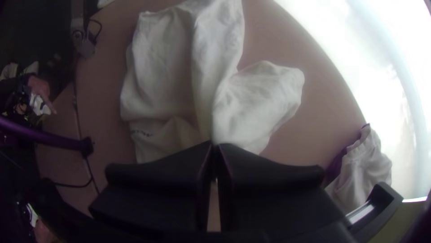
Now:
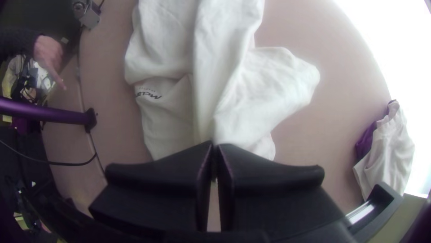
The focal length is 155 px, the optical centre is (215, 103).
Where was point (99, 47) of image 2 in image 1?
[96, 80]
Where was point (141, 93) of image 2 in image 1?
[135, 131]
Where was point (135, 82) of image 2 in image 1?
[130, 120]
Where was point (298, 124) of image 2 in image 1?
[270, 157]
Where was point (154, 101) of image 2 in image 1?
[147, 140]
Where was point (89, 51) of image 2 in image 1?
[86, 82]
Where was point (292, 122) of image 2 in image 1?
[264, 156]
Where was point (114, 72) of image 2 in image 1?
[110, 107]
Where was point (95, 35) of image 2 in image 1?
[92, 66]
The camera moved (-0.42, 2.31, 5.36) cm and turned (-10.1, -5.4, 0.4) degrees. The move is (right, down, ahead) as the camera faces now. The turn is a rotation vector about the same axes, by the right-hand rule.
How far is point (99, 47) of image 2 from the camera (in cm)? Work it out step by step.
In image 1: (96, 80)
Lens distortion: too large to triangulate
Depth by eye ≈ 31.0 cm
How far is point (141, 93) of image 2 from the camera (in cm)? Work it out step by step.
In image 1: (135, 131)
Lens distortion: too large to triangulate
Depth by eye ≈ 24.5 cm
